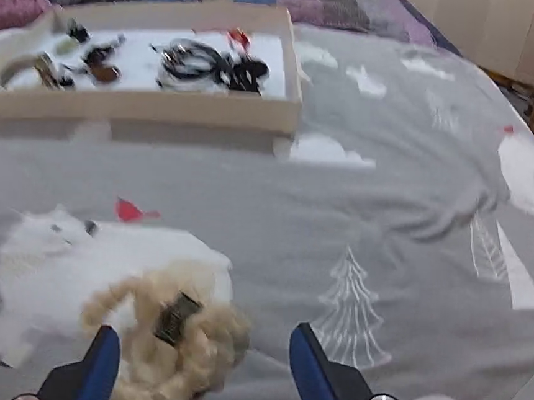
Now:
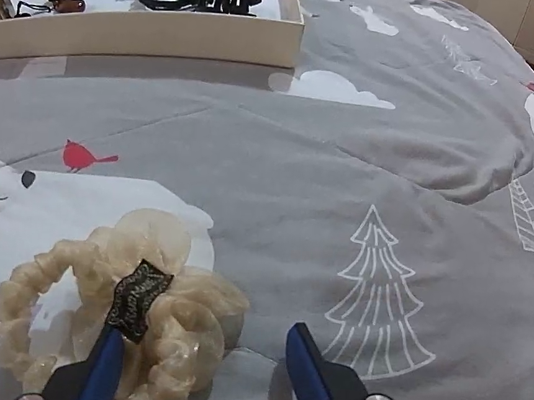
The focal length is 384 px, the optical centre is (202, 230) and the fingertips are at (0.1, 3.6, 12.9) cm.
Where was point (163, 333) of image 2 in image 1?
[194, 340]
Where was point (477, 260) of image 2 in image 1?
[434, 287]
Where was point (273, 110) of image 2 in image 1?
[276, 173]
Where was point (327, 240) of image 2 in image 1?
[314, 274]
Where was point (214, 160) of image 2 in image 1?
[231, 216]
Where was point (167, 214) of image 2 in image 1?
[198, 261]
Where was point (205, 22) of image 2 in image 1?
[222, 101]
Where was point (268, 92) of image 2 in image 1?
[272, 158]
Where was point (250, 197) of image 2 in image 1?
[258, 244]
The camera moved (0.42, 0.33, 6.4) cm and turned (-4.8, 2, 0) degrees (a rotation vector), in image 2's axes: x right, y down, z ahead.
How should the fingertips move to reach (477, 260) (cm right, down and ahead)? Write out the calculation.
Match in image 1: (434, 287)
Lens distortion: too large to triangulate
Estimated depth: about 14.9 cm
Right of the camera: about 13.3 cm
Down from the camera: about 1.4 cm
From the fingertips = (right, down, depth) - fingertips = (13.3, 1.4, 14.9) - (0.1, 3.6, 12.9) = (13.2, -2.2, 2.0) cm
Between the fingers? no
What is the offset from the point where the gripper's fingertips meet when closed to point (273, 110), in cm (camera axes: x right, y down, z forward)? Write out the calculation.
Match in image 1: (276, 173)
Lens distortion: too large to triangulate
Estimated depth: about 20.2 cm
Right of the camera: about 4.0 cm
Down from the camera: about -6.7 cm
From the fingertips = (right, down, depth) - fingertips = (4.0, -6.7, 20.2) - (0.1, 3.6, 12.9) = (3.9, -10.3, 7.3) cm
Between the fingers? no
